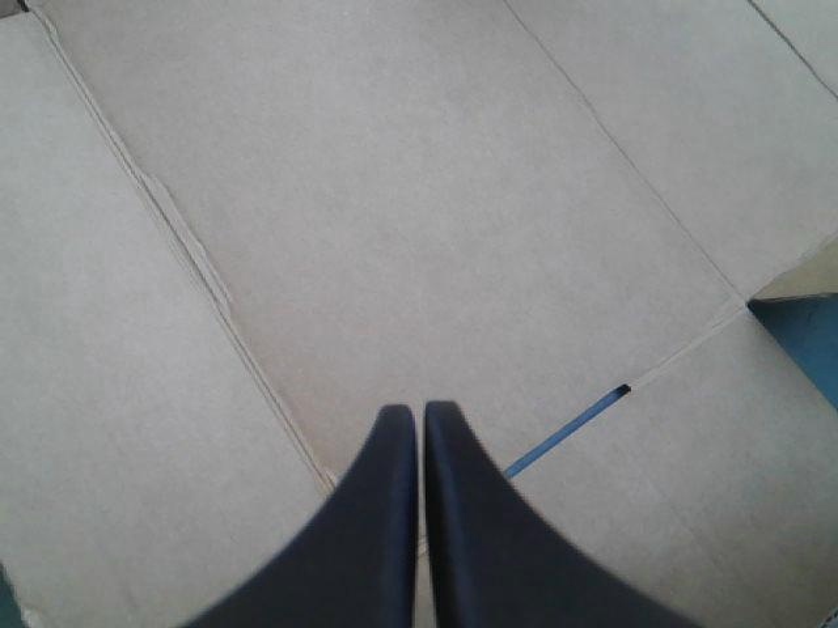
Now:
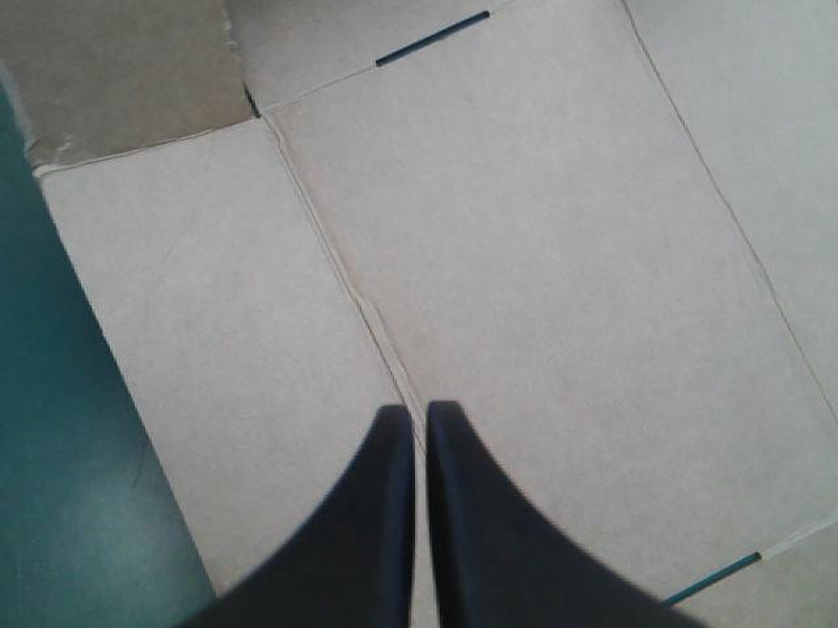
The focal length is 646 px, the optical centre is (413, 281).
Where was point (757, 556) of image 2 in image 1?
[625, 389]
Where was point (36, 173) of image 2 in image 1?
out of view
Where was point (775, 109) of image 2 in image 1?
out of view
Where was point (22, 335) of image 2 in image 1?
out of view
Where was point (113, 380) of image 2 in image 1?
out of view
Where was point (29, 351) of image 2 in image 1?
out of view
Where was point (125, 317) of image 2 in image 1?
out of view
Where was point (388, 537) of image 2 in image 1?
on the gripper
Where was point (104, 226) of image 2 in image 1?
out of view
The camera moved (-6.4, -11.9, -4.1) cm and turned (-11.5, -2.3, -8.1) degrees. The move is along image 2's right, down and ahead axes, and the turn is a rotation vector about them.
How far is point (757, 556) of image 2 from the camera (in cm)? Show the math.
Same point in image 1: (625, 389)
Lens distortion: small
Without the rotation = (625, 389) rotated by (11.5, 2.3, 8.1) degrees = (642, 290)
Disparity in y = 290 - 556 = -266 px
Pixels from centre = 290 - 281 = 9 px
Depth = (focal length * move down - pixels from centre * move ahead) / disparity = (646 * (-11.9) - 9 * (-4.1)) / (-266) = (-7687.4 - (-36.9)) / (-266) = -7650.5 / (-266) = 28.8 cm
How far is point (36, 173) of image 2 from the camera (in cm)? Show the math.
Same point in image 1: out of view, so can't triangulate
Depth ≈ 29.5 cm
